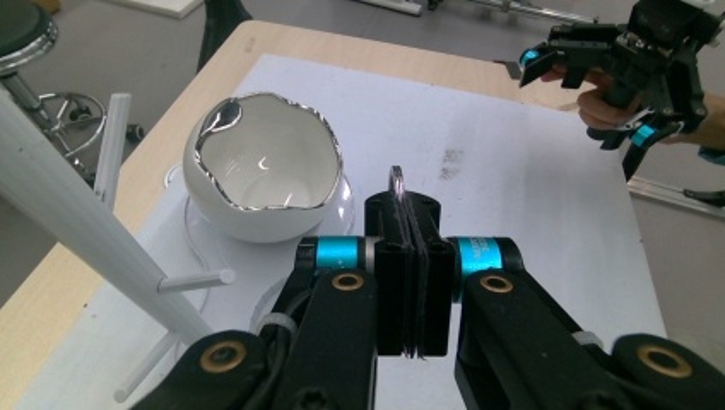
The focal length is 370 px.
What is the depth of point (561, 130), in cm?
48.5
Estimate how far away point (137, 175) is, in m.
0.418
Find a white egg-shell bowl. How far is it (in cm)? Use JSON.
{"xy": [264, 183], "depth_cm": 36.3}
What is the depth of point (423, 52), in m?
0.604
